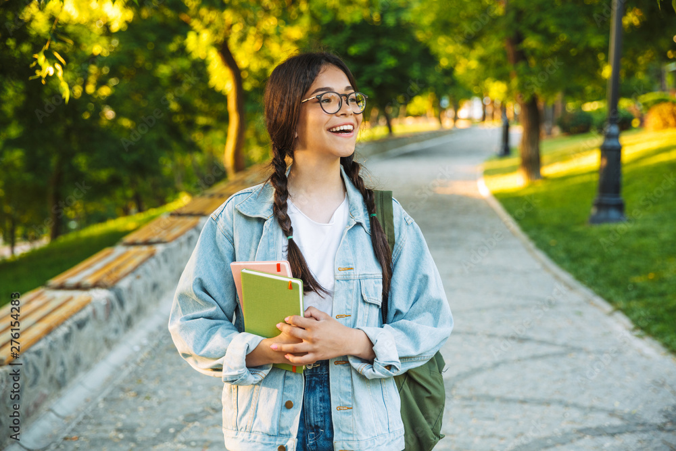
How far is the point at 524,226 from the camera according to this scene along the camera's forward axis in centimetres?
1034

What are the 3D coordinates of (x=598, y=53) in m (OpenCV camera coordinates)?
(5.56, -3.67, 12.07)

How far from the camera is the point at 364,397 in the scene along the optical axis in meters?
1.80

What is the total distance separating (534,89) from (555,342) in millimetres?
9439

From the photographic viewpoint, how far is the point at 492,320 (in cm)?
574

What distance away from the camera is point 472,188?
1577 centimetres

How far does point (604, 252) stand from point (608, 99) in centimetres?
303

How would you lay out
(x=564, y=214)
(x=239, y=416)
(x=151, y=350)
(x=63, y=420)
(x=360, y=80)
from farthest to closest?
(x=360, y=80) > (x=564, y=214) > (x=151, y=350) > (x=63, y=420) > (x=239, y=416)

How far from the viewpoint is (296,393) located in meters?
1.80

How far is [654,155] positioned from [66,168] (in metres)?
14.1

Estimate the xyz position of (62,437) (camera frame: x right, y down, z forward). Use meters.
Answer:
(-1.70, 1.31, 3.49)

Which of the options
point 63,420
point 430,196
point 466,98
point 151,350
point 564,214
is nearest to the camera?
point 63,420

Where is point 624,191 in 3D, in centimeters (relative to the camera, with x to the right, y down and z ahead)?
(550, -65, 1085)

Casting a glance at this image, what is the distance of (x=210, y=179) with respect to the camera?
18.6 m

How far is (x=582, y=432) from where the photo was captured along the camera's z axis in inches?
141

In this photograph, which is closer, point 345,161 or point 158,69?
point 345,161

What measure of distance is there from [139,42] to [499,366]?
11.0 metres

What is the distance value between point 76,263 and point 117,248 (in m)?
3.45

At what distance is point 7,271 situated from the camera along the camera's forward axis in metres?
8.88

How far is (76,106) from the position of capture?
416 inches

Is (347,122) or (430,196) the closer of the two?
(347,122)

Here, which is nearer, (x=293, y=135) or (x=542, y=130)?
(x=293, y=135)

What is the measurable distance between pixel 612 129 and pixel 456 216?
3.39 meters
